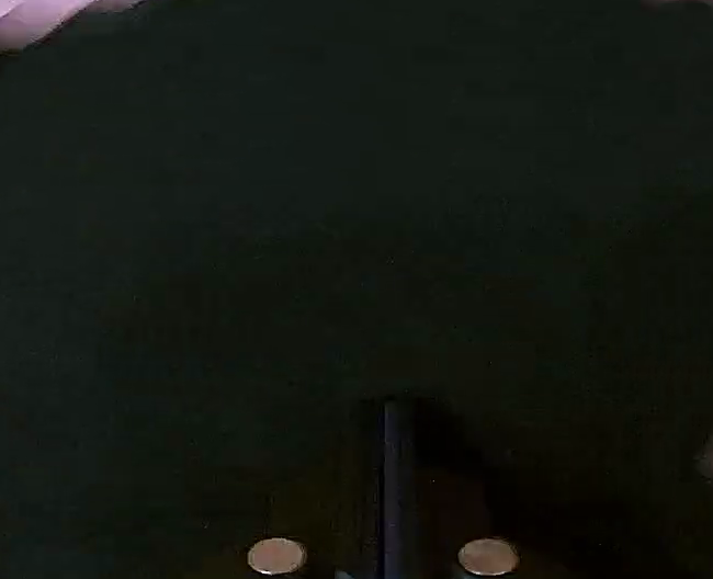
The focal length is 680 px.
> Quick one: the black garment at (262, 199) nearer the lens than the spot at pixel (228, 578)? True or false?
false
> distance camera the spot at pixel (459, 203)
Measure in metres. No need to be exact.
Close to 0.14 m.
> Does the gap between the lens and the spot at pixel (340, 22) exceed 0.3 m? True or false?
false
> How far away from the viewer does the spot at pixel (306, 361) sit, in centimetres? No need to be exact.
Around 14 cm.
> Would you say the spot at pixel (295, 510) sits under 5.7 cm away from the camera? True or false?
false
